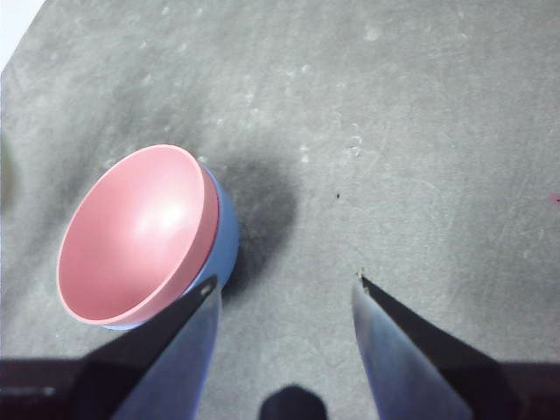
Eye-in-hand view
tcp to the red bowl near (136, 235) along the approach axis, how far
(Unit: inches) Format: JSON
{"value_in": 8.7}
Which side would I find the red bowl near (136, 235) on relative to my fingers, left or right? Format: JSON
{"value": "left"}
